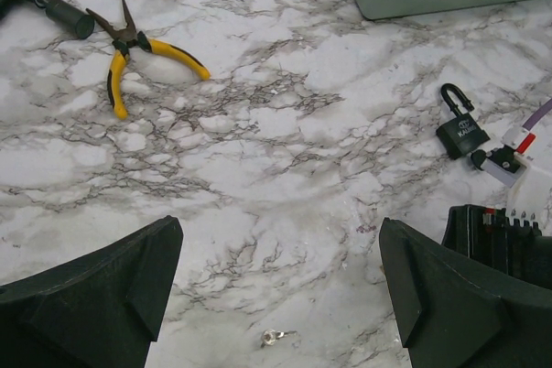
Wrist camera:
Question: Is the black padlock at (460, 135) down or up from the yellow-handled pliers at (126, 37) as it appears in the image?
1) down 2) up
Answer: 1

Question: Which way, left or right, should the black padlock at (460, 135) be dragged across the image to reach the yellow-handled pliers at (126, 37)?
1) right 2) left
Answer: 2

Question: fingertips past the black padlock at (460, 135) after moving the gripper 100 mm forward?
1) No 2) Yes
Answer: 1

